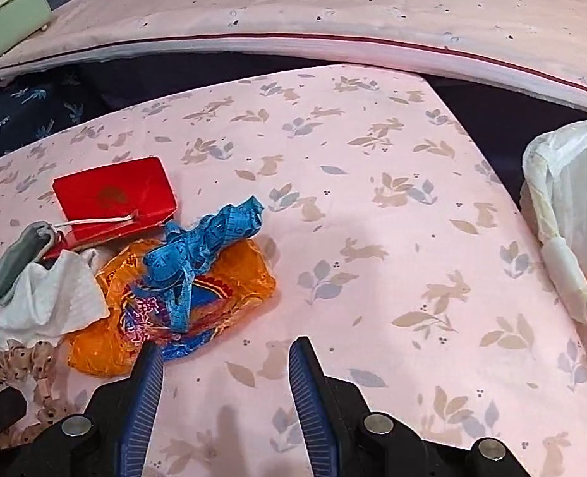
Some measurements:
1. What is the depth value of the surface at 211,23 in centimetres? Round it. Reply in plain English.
43 cm from the camera.
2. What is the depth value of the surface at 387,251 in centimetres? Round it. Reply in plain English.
24 cm from the camera.
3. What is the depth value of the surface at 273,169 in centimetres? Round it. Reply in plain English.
30 cm from the camera.
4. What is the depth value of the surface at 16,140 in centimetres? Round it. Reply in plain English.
55 cm from the camera.
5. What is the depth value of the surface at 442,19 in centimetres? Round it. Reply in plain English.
38 cm from the camera.
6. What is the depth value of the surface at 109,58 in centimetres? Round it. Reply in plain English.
49 cm from the camera.
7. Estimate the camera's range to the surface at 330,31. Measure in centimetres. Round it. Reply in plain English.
The depth is 38 cm.
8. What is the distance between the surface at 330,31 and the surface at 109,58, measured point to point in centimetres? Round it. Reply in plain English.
Roughly 33 cm in a straight line.
